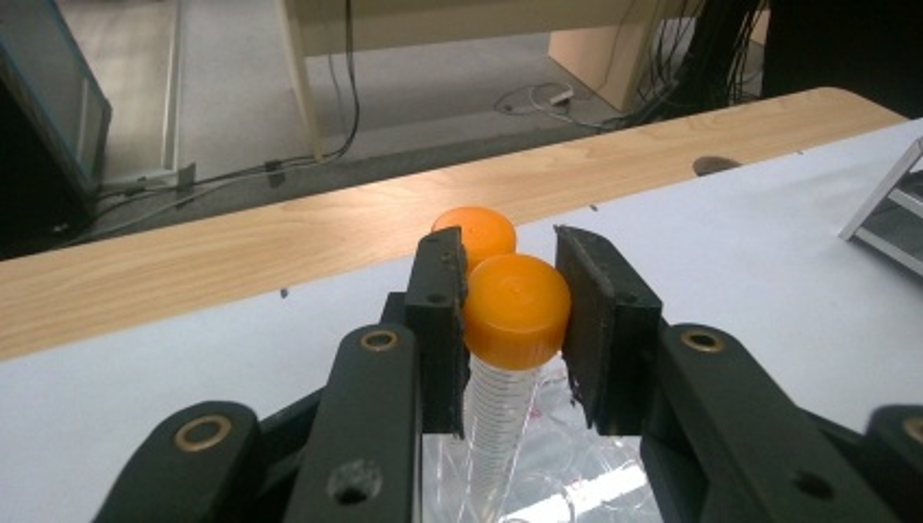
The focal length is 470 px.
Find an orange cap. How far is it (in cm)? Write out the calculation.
Pixel: (517, 303)
Edge pixels: (517, 256), (517, 369)
Span in the image = 369 − 256 = 113 px
Physical span ≈ 2.2 cm
Distance from the camera = focal length × physical span / span in the image = 470 × 2.2 / 113 = 9.2 cm
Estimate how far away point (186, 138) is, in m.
1.620
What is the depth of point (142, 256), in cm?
29.5
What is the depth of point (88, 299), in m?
0.268
